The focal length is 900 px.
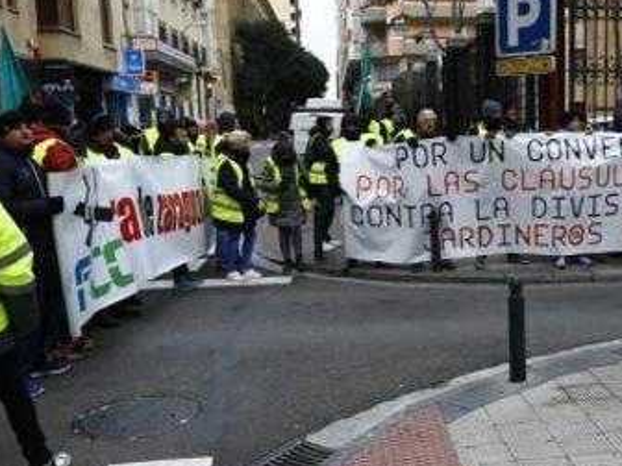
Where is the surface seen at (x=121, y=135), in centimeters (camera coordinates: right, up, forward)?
(-210, 111, 1114)

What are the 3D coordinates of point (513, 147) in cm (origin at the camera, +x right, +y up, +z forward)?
(236, 101, 1029)

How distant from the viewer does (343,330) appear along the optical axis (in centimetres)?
823

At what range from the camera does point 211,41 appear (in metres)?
60.2

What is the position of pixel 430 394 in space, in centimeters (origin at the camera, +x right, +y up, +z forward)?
(83, -113, 620)

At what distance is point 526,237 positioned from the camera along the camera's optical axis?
10.5 meters

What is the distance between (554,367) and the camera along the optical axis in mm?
6488

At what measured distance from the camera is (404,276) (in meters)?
10.6

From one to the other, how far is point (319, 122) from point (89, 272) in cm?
599

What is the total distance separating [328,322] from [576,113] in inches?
217

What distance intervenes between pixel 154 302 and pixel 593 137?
5.25 m

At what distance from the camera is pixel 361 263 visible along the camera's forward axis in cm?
1121

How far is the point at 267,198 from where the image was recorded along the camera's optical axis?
12370 millimetres

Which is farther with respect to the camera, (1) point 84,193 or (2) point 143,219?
(2) point 143,219

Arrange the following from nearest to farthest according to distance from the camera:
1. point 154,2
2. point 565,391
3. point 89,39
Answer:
point 565,391
point 89,39
point 154,2

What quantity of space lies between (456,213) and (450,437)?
5726mm

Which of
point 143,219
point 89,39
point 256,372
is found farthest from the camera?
point 89,39

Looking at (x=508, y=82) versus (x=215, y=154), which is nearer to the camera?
(x=215, y=154)

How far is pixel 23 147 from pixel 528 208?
18.6 feet

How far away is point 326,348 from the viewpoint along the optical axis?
760 centimetres

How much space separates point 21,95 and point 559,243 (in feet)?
19.3

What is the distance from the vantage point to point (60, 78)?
96.1 feet

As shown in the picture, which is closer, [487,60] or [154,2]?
[487,60]
